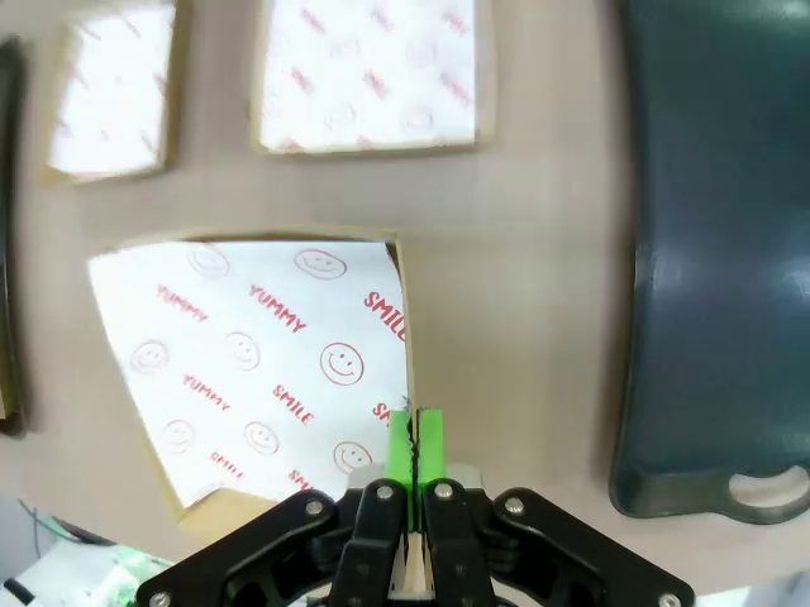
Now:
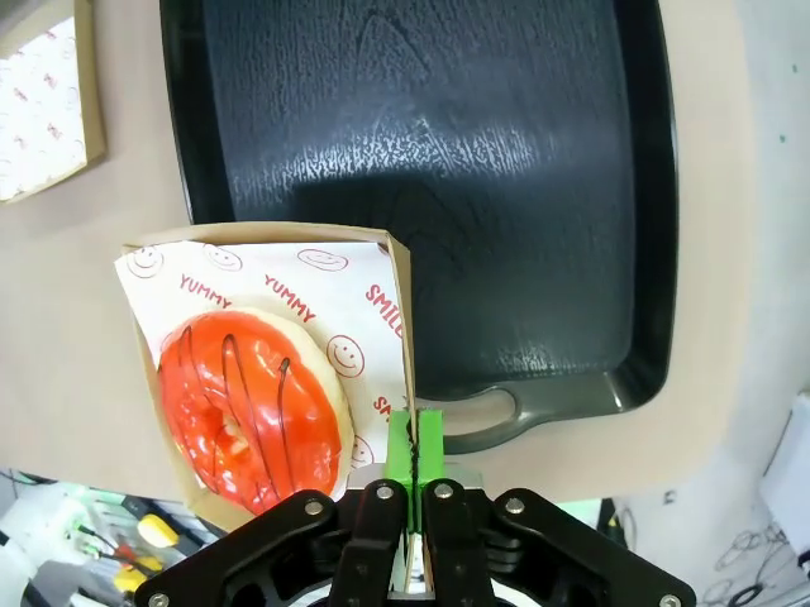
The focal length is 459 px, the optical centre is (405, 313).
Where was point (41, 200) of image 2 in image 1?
[319, 176]
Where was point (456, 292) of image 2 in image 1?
[798, 376]
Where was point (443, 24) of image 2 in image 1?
out of view
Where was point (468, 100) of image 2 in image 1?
out of view
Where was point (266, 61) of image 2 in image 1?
[699, 122]
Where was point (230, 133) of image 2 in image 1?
[661, 179]
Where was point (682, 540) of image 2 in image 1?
out of view
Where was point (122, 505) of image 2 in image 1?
hidden
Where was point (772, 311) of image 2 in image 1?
out of view
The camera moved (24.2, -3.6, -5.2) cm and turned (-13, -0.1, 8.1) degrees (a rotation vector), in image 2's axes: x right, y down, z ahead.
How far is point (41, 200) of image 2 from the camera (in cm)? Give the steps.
Match in image 1: (319, 176)
Lens distortion: too large to triangulate
Depth: about 29.3 cm
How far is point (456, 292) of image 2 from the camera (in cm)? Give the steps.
Match in image 1: (798, 376)
Lens distortion: too large to triangulate
Depth: about 28.4 cm
